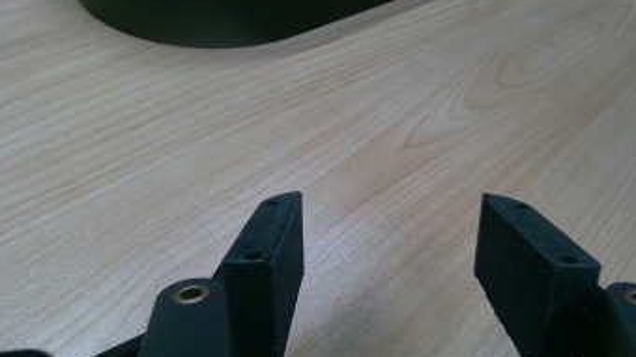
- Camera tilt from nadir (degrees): 41°
